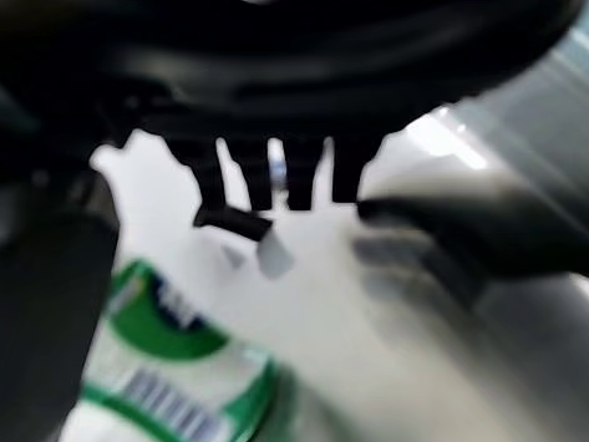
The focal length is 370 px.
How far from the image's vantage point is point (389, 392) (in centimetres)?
11.9

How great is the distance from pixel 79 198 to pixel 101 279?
0.018m

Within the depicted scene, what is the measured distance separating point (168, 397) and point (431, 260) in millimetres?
103

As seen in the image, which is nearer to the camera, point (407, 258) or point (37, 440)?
point (37, 440)

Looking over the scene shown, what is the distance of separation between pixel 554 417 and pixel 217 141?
0.391 feet

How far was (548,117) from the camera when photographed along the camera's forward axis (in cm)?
13.0

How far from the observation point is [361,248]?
0.153 metres

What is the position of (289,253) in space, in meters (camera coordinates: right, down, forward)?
(-0.002, 0.014, 0.165)

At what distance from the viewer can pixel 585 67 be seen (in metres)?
0.124

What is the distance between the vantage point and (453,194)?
144 mm

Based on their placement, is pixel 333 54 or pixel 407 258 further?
pixel 407 258

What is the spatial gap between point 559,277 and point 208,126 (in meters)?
0.118

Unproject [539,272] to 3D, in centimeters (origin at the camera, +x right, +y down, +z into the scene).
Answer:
(7.9, 1.6, 12.3)

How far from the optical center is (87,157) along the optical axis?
0.226 ft

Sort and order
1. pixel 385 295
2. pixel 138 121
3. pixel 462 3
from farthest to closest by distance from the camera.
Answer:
pixel 385 295
pixel 138 121
pixel 462 3

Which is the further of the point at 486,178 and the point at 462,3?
the point at 486,178

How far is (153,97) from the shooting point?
0.061 metres

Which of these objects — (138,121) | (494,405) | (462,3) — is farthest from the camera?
(494,405)

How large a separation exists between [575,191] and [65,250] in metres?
0.145

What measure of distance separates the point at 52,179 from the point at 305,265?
0.362ft

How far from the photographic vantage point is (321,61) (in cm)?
5.2

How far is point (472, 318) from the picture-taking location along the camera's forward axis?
12.1cm

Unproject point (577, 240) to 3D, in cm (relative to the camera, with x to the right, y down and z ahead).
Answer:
(9.1, 0.6, 12.2)
